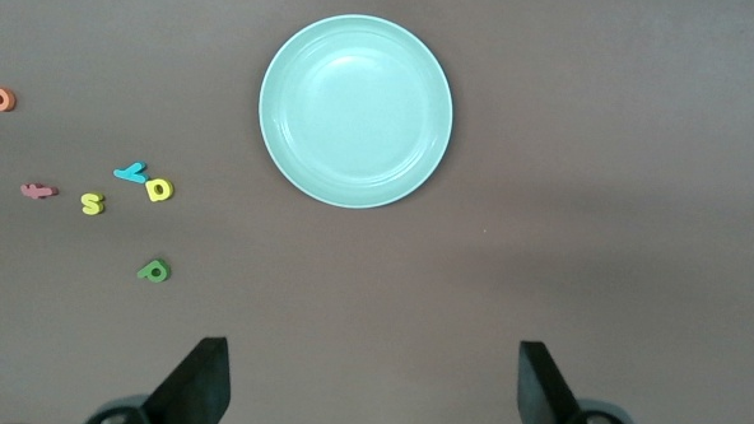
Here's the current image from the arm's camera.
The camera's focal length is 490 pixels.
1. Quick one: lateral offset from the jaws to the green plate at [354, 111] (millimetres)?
left: 46
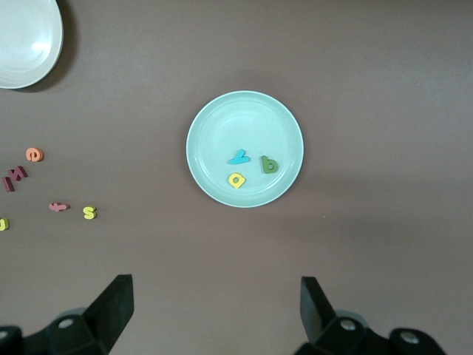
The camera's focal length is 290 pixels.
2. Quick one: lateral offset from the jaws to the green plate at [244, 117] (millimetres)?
right: 24
